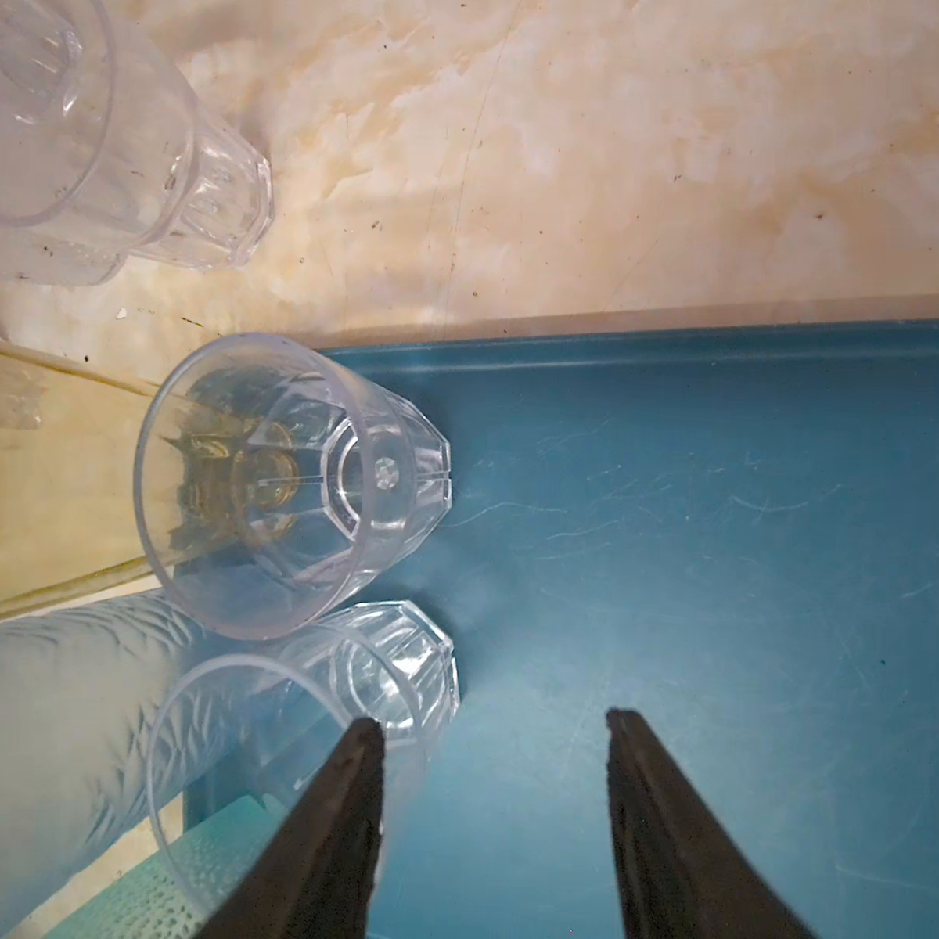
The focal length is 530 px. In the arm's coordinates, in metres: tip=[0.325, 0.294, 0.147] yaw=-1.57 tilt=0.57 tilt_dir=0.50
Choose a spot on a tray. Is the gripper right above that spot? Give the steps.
Tray: pixel (816, 542)
Going straight down, the gripper lands at: (583, 602)
Offset right in the image ≈ 0.086 m
Offset up in the image ≈ 0.027 m
Image right, in the arm's axes = (cos(yaw), sin(yaw)) = (cos(-1.57), sin(-1.57)) = (0.001, -1.000)
Image up, in the arm's axes = (-sin(yaw), cos(yaw)) = (1.000, 0.001)
Move = offset right · image right + offset up · image up = 0.086 · (0.001, -1.000) + 0.027 · (1.000, 0.001) = (0.027, -0.086) m
New position = tip + move = (0.325, 0.294) + (0.027, -0.086) = (0.352, 0.208) m
Length of the move = √(0.027² + (-0.086)²) = 0.090 m
Lined up (within 0.02 m)? 0.090 ≥ 0.02, so no
